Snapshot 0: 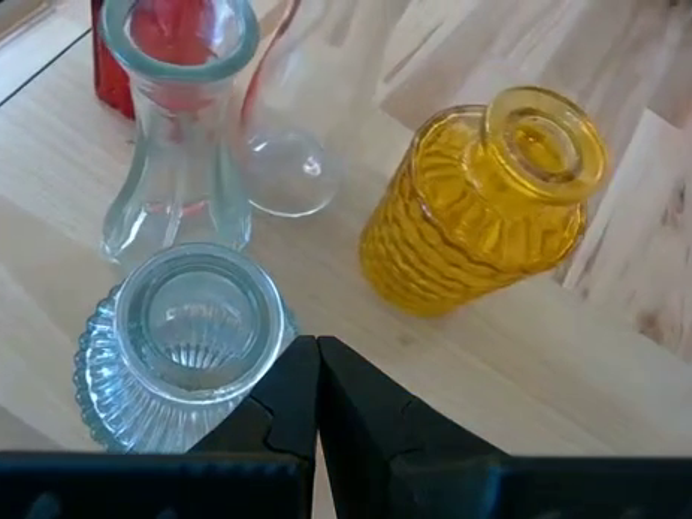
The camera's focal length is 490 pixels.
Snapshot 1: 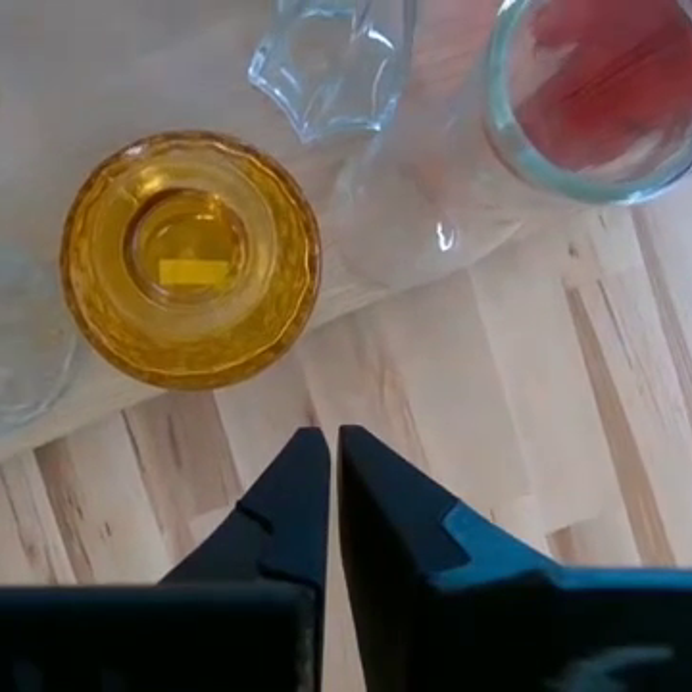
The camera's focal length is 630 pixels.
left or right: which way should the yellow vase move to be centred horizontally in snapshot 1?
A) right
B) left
A
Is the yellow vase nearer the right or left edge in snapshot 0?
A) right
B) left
A
